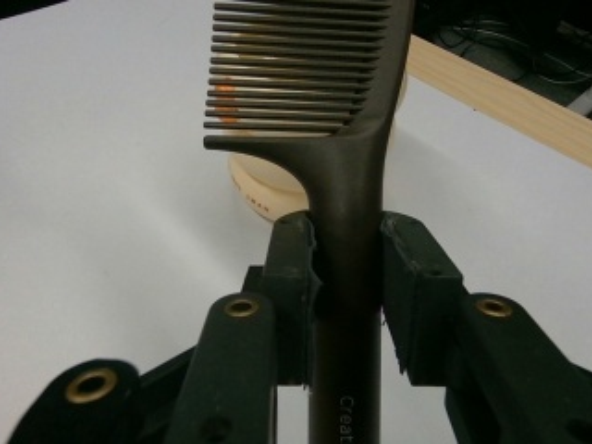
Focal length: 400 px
The spot at pixel 67,23 — depth? In centimeters, please. Tell me briefly.

Around 41.7 centimeters.

What is the distance between the camera and the spot at pixel 298,36? In centimeters, please. Tell me briefly.

Depth: 9.7 centimeters.

The spot at pixel 198,237 is how far from the camera? In centimeters, please. Tell me briefly.

25.3 centimeters or so.

Let me know the depth of the spot at pixel 385,372. In centimeters, please. Tell me briefly.

20.1 centimeters.

Calculate the distance from the spot at pixel 198,237 to the spot at pixel 385,372. In centimeters, please. Answer in a sentence.

That's roughly 13.5 centimeters.

Depth to the spot at pixel 176,202, please. In centimeters, please. Tell me briefly.

Looks like 27.1 centimeters.

Report the depth value at the spot at pixel 583,132. In centimeters, please. Tell me briefly.

Somewhere near 34.8 centimeters.

distance from the spot at pixel 176,202 to the spot at pixel 67,23? In centimeters, please. Tell me briefly.

roughly 28.4 centimeters

